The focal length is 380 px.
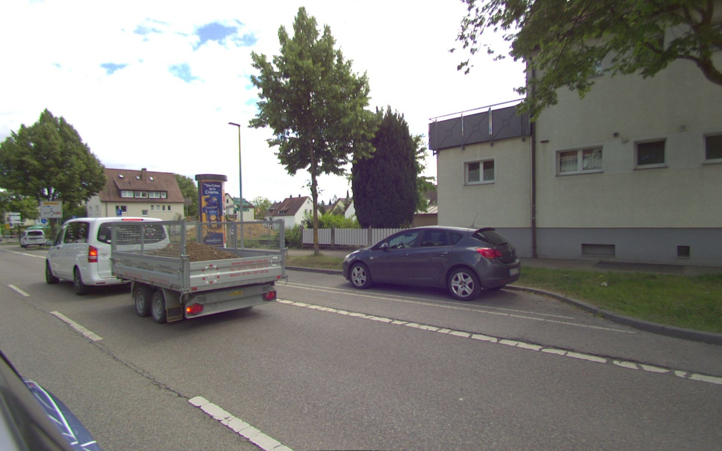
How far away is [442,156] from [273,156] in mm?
6773

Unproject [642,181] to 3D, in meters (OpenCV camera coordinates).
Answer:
(8.15, -1.18, 10.65)

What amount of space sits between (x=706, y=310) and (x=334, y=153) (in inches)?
478

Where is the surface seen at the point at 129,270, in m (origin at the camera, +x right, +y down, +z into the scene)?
(-4.69, 0.93, 7.80)

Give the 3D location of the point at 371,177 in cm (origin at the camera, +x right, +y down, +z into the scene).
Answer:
(74, -207, 1715)

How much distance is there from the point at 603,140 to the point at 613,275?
4.95 metres

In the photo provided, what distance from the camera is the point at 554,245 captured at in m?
12.2

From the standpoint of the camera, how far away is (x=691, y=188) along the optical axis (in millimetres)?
9970

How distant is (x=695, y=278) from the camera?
7.34m

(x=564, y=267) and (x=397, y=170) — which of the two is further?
(x=397, y=170)

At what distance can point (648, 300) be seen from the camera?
21.5 feet

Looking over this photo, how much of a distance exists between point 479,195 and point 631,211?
454 centimetres

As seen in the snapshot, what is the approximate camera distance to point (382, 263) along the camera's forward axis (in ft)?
28.1

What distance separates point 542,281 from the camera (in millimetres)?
8575

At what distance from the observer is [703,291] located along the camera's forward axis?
664cm

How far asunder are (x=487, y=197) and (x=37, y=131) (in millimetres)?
41519

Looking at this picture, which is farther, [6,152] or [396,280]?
[6,152]

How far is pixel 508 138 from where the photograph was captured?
512 inches

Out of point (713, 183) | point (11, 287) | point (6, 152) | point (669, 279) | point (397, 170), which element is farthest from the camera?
point (6, 152)

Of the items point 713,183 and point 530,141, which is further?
point 530,141

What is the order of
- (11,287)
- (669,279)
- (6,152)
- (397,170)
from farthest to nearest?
(6,152), (397,170), (11,287), (669,279)

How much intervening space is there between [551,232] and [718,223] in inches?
154

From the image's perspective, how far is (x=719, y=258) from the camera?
9.68 meters
